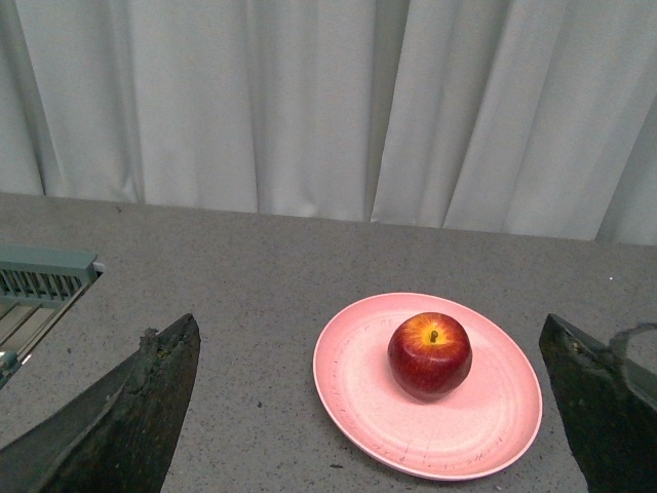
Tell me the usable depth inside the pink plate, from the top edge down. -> 24 millimeters.
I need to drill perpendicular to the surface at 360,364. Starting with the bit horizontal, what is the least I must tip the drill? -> 85°.
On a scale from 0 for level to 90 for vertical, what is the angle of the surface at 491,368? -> 17°.
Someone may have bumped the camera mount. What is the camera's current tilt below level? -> 32°.
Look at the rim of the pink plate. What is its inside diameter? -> 212 millimeters.
